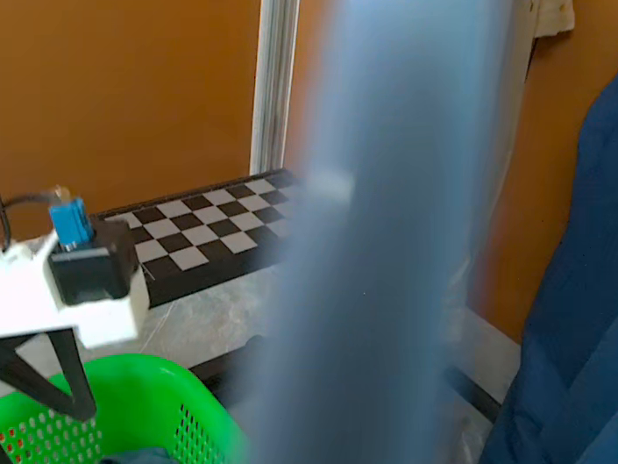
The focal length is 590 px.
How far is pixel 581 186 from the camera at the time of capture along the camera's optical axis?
475 mm

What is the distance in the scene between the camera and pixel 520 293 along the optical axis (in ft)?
2.345

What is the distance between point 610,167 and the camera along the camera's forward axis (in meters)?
0.438

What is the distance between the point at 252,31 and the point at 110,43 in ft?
0.733

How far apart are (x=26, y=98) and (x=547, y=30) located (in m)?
0.601

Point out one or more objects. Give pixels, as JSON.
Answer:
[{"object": "thin pale-blue wire hanger", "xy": [353, 292]}]

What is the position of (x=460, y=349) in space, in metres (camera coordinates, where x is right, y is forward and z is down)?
(0.178, 0.692, 0.128)

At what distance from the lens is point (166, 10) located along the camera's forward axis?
2.622 ft

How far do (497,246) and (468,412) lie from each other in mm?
207

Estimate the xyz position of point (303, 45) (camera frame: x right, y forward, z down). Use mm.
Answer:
(-9, 910, -267)

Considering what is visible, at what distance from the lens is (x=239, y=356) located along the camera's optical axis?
57.5 centimetres

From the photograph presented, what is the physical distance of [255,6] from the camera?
0.885 m

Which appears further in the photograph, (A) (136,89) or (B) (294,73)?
(B) (294,73)

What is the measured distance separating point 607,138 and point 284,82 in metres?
0.586

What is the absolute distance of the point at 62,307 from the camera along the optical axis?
0.259 m

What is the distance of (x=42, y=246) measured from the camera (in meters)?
0.262
